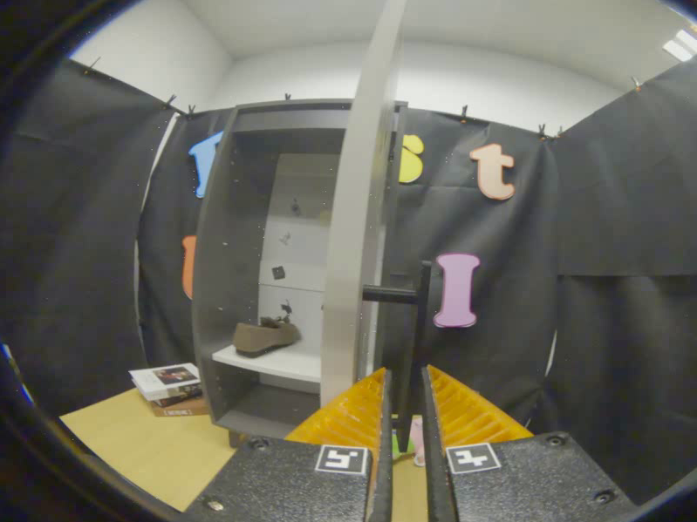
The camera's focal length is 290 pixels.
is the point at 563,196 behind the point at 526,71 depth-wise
no
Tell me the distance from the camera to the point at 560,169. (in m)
0.953
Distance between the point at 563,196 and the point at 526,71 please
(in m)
1.185
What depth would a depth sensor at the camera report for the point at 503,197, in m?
1.014
